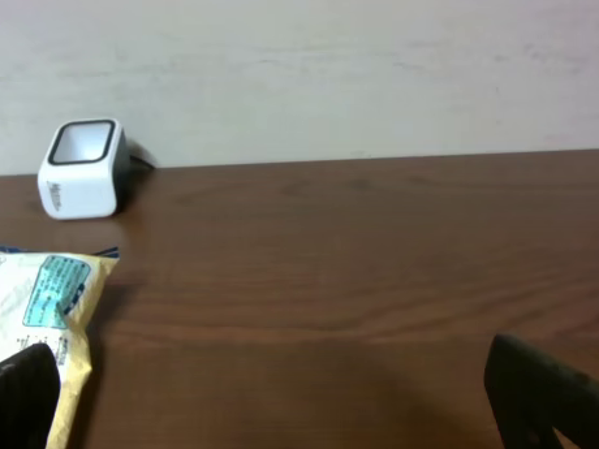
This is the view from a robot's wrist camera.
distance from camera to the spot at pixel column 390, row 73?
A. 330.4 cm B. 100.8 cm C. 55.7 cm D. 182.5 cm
C
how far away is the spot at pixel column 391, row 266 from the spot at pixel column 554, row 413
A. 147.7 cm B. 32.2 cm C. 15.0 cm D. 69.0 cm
B
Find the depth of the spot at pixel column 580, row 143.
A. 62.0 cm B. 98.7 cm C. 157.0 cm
A
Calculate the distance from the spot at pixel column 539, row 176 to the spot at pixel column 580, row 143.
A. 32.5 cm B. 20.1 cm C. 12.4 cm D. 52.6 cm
C
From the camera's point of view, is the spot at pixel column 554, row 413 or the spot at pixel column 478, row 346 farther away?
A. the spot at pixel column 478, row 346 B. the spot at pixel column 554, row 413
A
